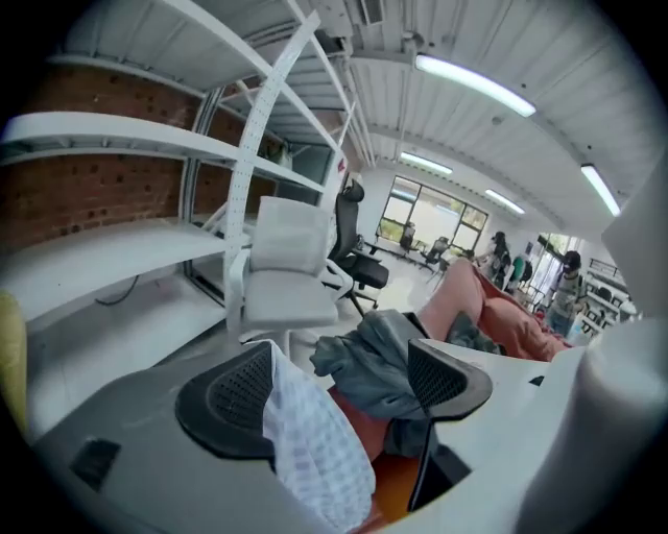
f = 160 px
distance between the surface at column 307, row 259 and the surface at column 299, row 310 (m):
0.4
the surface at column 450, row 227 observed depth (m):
4.6
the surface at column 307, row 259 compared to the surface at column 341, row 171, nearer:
surface at column 307, row 259
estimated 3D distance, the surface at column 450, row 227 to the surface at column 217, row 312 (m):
6.2
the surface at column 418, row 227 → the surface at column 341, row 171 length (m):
4.2
